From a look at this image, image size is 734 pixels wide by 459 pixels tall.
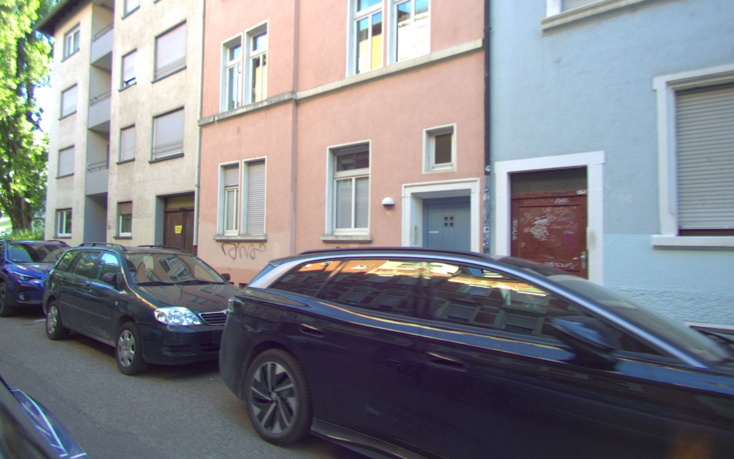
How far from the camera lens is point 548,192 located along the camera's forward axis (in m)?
6.27

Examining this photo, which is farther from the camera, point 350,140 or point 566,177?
point 350,140

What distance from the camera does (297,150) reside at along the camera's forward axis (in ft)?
30.3

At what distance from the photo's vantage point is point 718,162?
16.8ft

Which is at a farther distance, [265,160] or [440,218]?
[265,160]

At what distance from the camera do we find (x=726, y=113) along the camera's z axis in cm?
508

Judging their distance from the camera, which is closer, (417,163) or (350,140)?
(417,163)

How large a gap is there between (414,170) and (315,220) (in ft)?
8.63

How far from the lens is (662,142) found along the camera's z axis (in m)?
5.32

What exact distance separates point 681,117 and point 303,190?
6.82m

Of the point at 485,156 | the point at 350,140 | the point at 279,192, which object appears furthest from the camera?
the point at 279,192

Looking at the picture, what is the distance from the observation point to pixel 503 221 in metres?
6.42

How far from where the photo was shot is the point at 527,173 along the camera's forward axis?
644 centimetres

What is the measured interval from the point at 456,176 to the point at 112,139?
1433 centimetres

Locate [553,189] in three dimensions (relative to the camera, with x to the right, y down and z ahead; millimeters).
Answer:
(2910, -615, 6197)

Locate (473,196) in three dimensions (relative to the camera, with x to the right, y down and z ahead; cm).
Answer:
(184, -55, 681)

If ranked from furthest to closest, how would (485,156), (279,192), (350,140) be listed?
(279,192)
(350,140)
(485,156)

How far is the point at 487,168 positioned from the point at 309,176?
4.11 meters

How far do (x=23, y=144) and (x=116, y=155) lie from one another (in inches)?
564

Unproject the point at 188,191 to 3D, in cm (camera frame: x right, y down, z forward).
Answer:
(-546, -115, 1190)

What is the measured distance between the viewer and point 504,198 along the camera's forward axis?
6.43 metres

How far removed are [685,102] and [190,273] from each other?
7.21 metres

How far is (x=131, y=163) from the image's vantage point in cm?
1415
